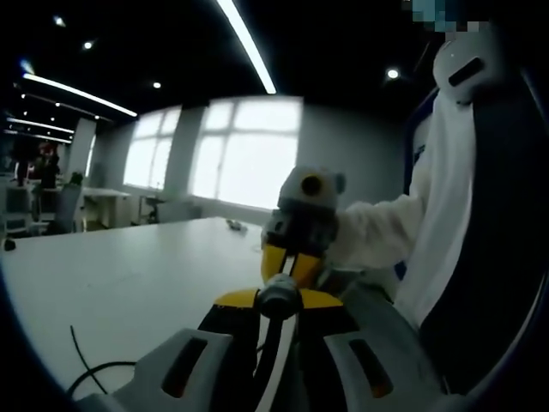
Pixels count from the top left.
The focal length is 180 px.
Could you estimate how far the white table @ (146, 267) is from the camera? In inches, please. Maybe 22.0in.
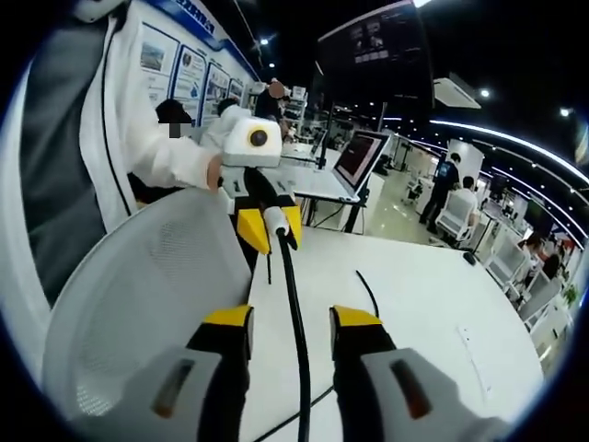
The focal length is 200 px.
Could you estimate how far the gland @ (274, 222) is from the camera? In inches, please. Maybe 6.5in.
